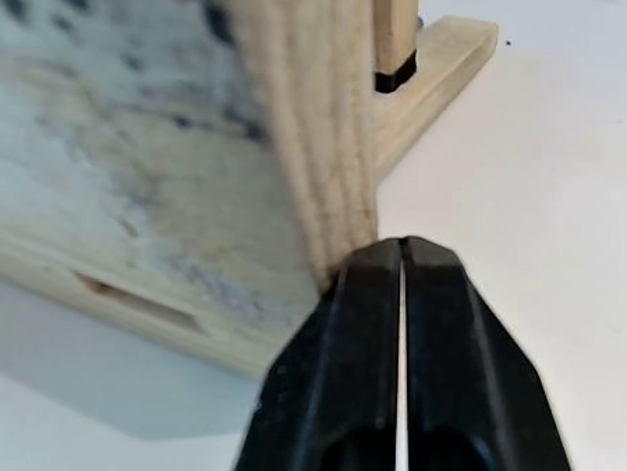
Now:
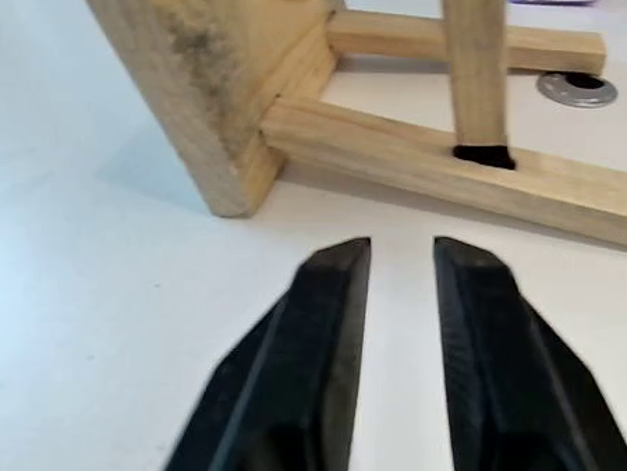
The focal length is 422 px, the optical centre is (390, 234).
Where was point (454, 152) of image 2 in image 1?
moved
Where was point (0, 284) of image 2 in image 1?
out of view
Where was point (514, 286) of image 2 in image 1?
on the gripper
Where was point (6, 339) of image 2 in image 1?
out of view
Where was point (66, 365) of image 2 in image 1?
out of view
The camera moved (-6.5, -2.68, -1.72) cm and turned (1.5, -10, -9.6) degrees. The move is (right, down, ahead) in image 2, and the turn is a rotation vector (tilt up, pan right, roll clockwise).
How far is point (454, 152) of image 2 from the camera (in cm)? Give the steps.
In image 1: it moved, so can't triangulate
Estimated depth ≈ 20.8 cm
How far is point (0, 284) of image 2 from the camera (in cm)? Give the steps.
In image 1: out of view, so can't triangulate
Estimated depth ≈ 19.3 cm
